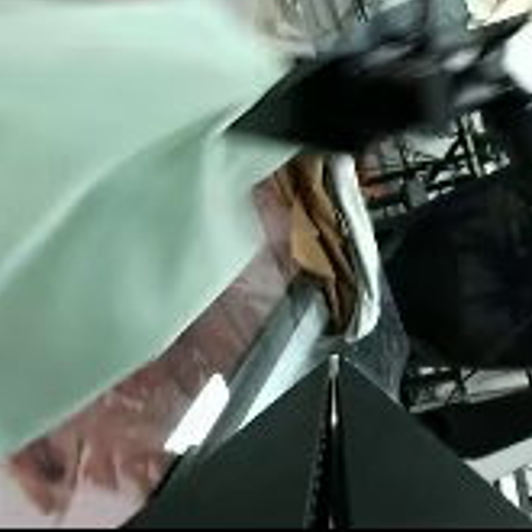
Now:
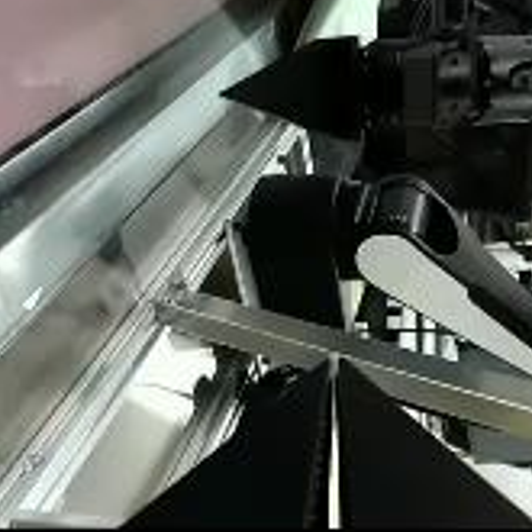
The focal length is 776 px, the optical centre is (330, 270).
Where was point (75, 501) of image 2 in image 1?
out of view
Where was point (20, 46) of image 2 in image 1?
[158, 435]
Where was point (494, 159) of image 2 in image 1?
out of view
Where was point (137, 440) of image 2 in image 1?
out of view
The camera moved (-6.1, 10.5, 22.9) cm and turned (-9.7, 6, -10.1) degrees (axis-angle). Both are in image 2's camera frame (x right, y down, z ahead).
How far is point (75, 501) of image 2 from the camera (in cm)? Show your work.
Same point in image 1: out of view, so can't triangulate
Depth ~ 41.3 cm
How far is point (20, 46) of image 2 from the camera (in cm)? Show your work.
Same point in image 1: (158, 435)
Lens distortion: small
With the camera's turn undone = (158, 435) rotated by (9.7, -6, 10.1) degrees = (59, 265)
Parallax in y = 265 - 46 = 219 px
Pixels from centre = 265 - 270 = -5 px
Depth = (focal length * move down - pixels from centre * move ahead) / parallax = (776 * 10.5 - (-5) * 22.9) / 219 = (8148 - (-114.5)) / 219 = 8262.5 / 219 = 37.7 cm
